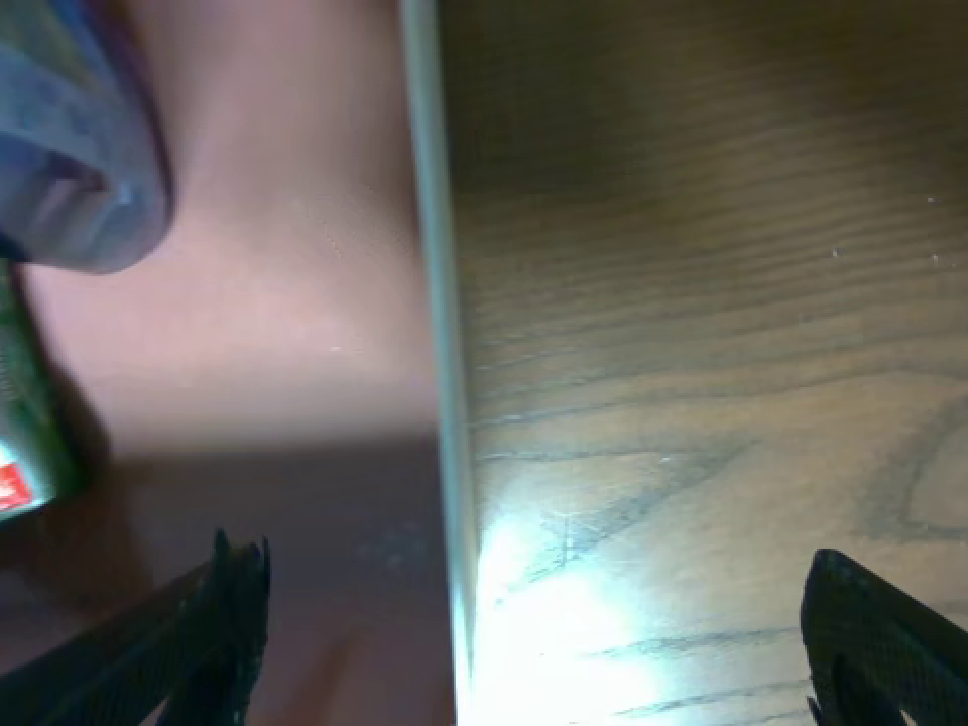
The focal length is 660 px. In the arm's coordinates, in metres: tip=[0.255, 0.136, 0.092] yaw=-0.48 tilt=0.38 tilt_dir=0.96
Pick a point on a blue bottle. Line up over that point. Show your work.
Blue bottle: pixel (31, 180)
Where the gripper would land: (517, 459)
Gap right in the picture ≈ -0.100 m
Gap up in the picture ≈ 0.069 m
Picture right, in the arm's axes = (cos(yaw), sin(yaw)) = (cos(-0.48), sin(-0.48)) = (0.887, -0.462)
Picture up, in the arm's axes = (-sin(yaw), cos(yaw)) = (0.462, 0.887)
Move = gap right × picture right + gap up × picture up = -0.100 × (0.887, -0.462) + 0.069 × (0.462, 0.887) = (-0.057, 0.107) m
Goal = tip + move = (0.255, 0.136) + (-0.057, 0.107) = (0.198, 0.243) m
Length of the move = √((-0.057)² + 0.107²) = 0.121 m
Lined up before moving (within 0.02 m)? 0.121 ≥ 0.02, so no
